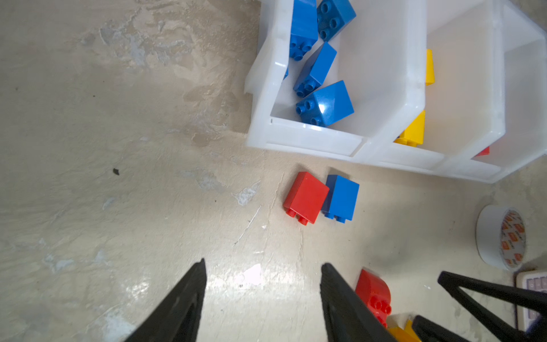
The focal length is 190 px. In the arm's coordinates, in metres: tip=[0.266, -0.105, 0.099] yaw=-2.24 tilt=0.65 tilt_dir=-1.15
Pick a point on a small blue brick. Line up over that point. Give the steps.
Small blue brick: at (318, 64)
Spot straight below the gripper: (230, 234)
Error right in the picture ~ 0.072 m
Error up in the picture ~ 0.146 m
Picture right, in the arm's axes = (cos(yaw), sin(yaw)) = (cos(-2.24), sin(-2.24)) = (-0.620, -0.784)
Picture up, in the arm's axes = (-sin(yaw), cos(yaw)) = (0.784, -0.620)
Move = error right * picture right + error up * picture up = 0.072 * (-0.620, -0.784) + 0.146 * (0.784, -0.620) = (0.070, -0.147) m
Target = tip + move = (0.266, -0.105) + (0.070, -0.147) = (0.336, -0.252) m
Distance to move = sqrt(0.070**2 + (-0.147)**2) = 0.163 m
Lined up already (within 0.02 m)? 0.163 >= 0.02, so no
